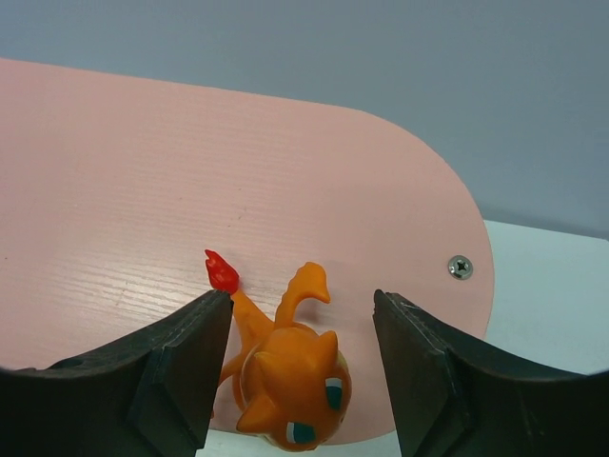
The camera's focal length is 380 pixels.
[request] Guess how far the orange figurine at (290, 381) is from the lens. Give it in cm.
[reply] 11 centimeters.
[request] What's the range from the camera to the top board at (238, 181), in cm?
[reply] 20 centimeters.
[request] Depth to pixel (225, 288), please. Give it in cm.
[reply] 17 centimeters.
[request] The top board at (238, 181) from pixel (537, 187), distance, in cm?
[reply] 50 centimeters.
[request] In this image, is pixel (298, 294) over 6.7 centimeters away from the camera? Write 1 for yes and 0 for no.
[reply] 1
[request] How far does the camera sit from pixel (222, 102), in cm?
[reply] 22 centimeters.
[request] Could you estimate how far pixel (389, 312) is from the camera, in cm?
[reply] 12 centimeters.
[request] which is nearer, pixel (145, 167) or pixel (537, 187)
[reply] Pixel (145, 167).
